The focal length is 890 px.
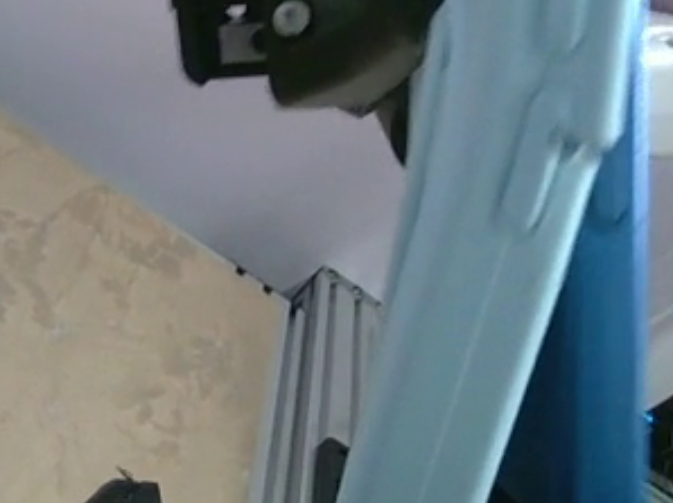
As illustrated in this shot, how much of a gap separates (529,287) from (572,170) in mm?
11

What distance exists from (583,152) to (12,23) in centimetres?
71.9

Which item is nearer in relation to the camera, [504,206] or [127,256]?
[504,206]

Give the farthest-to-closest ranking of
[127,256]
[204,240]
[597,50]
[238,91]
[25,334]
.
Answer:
[204,240], [238,91], [127,256], [25,334], [597,50]

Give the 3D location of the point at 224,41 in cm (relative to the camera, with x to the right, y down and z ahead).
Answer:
(-2.5, -4.8, 19.8)

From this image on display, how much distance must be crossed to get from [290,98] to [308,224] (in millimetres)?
639

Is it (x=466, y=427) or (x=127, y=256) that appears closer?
(x=466, y=427)

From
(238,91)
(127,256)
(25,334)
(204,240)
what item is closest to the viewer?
(25,334)

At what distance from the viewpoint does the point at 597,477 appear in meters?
0.087

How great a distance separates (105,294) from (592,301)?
55.8 centimetres

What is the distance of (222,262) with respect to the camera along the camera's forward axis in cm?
76.2

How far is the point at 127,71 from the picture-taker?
73.0 cm

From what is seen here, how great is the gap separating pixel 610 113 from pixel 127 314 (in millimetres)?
568

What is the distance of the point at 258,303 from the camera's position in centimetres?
73.7

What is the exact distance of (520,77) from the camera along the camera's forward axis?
73 mm

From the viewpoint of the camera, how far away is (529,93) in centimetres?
7.3

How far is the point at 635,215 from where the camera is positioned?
84 mm

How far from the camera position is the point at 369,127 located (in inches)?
30.07

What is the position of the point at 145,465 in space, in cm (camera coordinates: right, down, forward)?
(-11.5, 12.9, 53.0)

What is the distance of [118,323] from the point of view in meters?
0.601

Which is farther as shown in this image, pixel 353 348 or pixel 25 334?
pixel 353 348

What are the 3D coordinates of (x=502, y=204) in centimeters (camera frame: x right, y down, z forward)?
(1.4, -0.4, 7.7)
